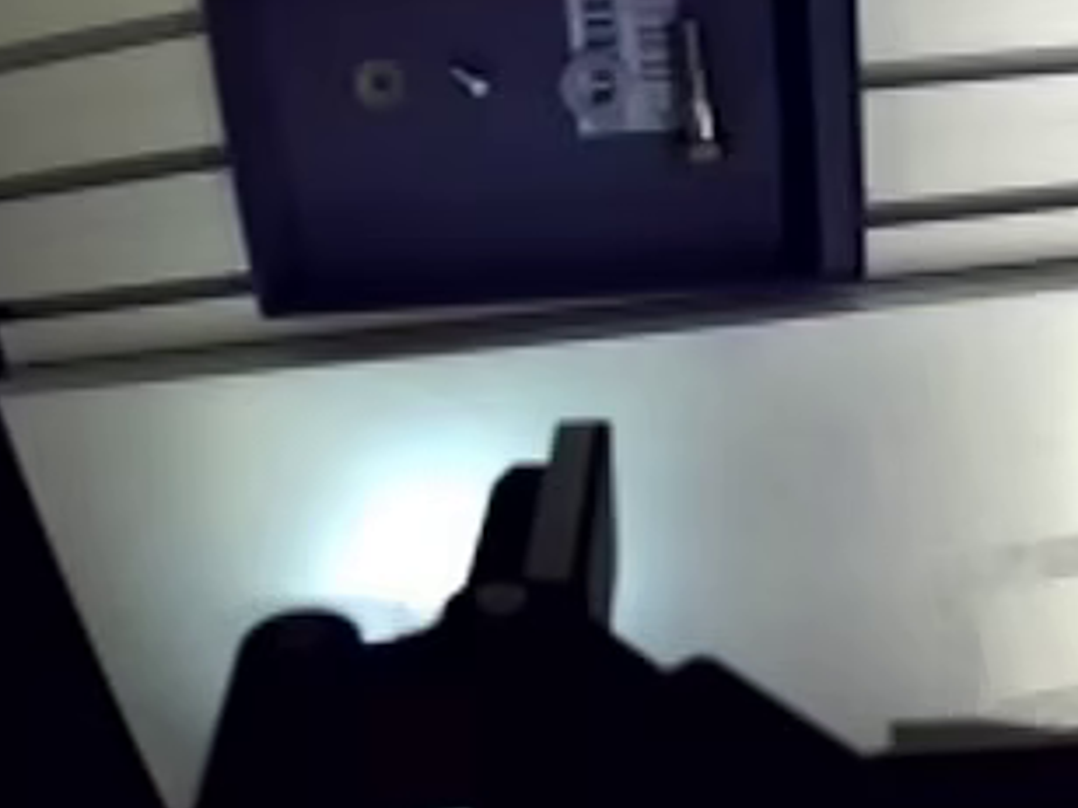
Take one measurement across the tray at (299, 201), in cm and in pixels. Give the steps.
Real span: about 20.9 cm
Edge pixels: (225, 132), (860, 89)
Apparent span = sqrt((860 - 225)^2 + (132 - 89)^2) = 636 px
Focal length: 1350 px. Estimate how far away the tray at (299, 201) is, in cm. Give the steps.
Depth = focal length * real span / apparent span = 1350 * 20.9 / 636 = 44.4 cm
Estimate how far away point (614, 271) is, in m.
0.47
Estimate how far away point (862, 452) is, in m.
0.50
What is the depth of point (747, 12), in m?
0.43
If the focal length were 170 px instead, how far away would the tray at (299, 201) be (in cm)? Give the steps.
Depth = focal length * real span / apparent span = 170 * 20.9 / 636 = 5.6 cm
